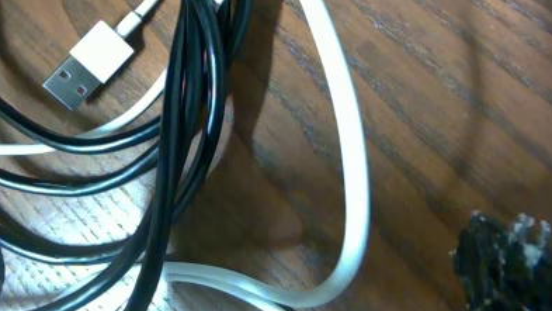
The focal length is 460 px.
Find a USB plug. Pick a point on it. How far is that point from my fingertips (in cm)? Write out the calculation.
Where the fingertips would meet: at (218, 271), depth ≈ 9.5 cm
USB plug: at (103, 51), depth ≈ 13.9 cm
Ahead = object depth − fingertip depth = 13.9 − 9.5 = 4.4 cm
Right of the fingertips ≈ -3.5 cm
Down from the fingertips ≈ -5.1 cm
Total distance = √(ahead² + right² + down²) = √(4.4² + (-3.5)² + (-5.1)²) = 7.6 cm
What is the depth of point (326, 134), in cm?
12.3
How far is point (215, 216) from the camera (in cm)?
12.6
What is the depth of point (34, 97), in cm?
14.6
